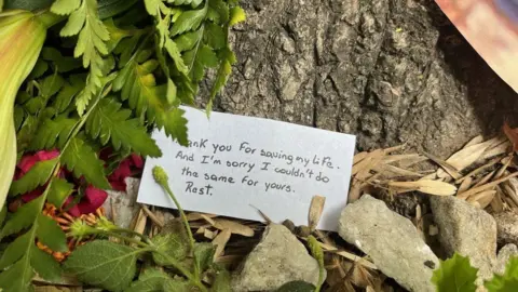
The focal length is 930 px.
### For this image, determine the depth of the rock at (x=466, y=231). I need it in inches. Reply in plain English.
The rock at (x=466, y=231) appears at a camera distance of 15.5 inches.

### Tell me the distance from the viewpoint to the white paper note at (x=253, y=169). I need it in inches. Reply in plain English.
The camera sees the white paper note at (x=253, y=169) at a depth of 16.0 inches.

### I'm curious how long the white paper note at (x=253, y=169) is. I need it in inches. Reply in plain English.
Measured along its longest side, the white paper note at (x=253, y=169) is about 3.6 inches.

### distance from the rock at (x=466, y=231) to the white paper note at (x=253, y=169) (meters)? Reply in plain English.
A straight line from the rock at (x=466, y=231) to the white paper note at (x=253, y=169) would be 0.096 meters long.

